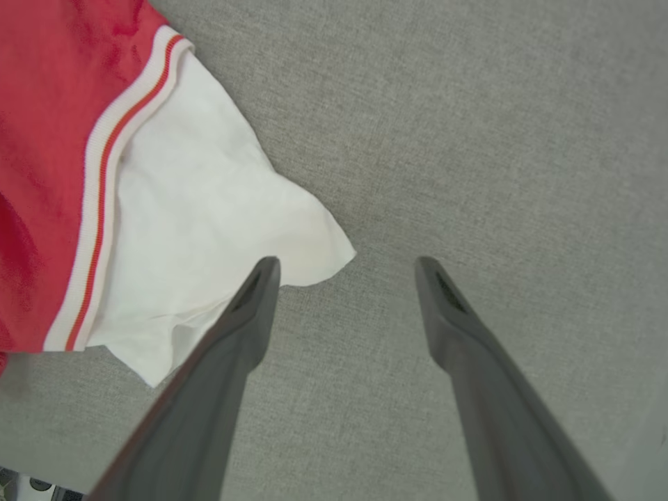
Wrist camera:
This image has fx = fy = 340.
Query: Give the depth of the point at <29, 199> relative to the camera.
Result: 160 millimetres
Query: Give me the range from the camera to the point at <140, 44>.
Result: 154 millimetres
Query: Of the two, the point at <428, 483> and the point at <323, 186>, which is closest to the camera?
Result: the point at <323, 186>
